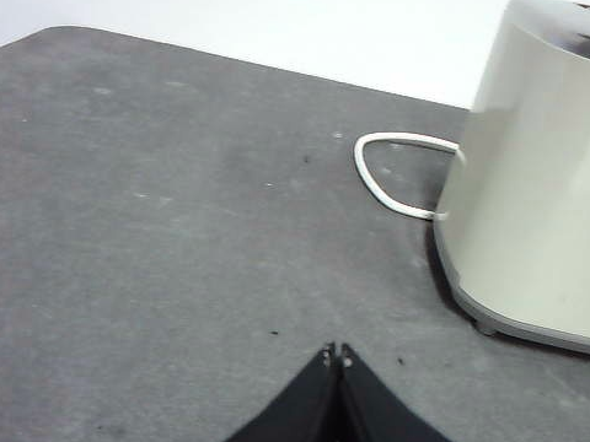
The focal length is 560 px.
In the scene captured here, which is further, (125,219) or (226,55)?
(226,55)

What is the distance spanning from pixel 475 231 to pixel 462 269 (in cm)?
2.6

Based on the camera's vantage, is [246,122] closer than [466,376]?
No

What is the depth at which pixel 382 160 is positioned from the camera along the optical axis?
21.51 inches

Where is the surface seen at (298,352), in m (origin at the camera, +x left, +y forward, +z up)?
(-0.002, 0.304, -0.073)

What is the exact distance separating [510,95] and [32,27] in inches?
25.57

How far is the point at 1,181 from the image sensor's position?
1.327 ft

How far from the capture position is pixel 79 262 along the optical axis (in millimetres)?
343

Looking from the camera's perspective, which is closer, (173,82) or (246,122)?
(246,122)

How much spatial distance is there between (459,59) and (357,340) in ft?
1.751

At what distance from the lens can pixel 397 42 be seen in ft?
2.379

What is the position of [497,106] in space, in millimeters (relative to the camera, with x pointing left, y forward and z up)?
(-116, 317, 66)

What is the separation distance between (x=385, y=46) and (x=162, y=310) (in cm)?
53.1

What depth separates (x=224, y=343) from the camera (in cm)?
30.2

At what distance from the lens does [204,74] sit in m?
0.673

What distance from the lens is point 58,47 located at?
0.667 m

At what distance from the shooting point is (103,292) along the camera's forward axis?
32.3 centimetres

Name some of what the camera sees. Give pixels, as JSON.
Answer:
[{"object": "white cord", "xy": [375, 186]}]
